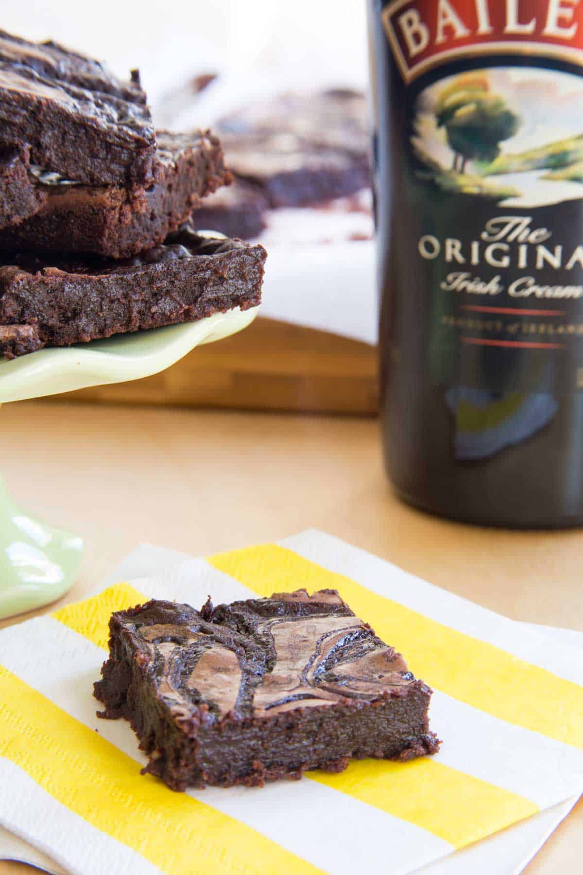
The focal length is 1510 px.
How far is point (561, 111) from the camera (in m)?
0.396
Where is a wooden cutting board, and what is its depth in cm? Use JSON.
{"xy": [261, 376], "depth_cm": 55.1}
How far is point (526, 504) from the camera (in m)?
0.443
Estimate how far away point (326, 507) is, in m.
0.481
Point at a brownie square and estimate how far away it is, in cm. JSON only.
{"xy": [260, 690], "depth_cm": 33.0}
